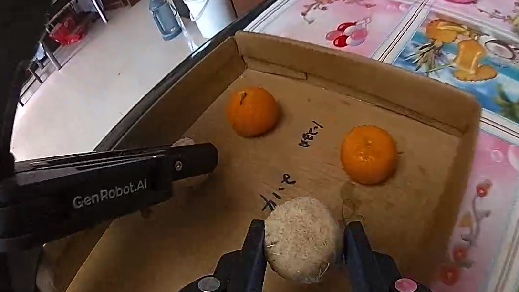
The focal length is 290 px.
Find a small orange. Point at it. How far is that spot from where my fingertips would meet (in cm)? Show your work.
Where the fingertips would meet: at (305, 233), depth ≈ 12.9 cm
Small orange: at (369, 151), depth ≈ 15.6 cm
Ahead = object depth − fingertip depth = 15.6 − 12.9 = 2.7 cm
Right of the fingertips ≈ 3.5 cm
Down from the fingertips ≈ -3.7 cm
Distance = √(ahead² + right² + down²) = √(2.7² + 3.5² + (-3.7)²) = 5.8 cm
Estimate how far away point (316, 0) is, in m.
0.320
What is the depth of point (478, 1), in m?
0.282
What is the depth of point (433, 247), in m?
0.126
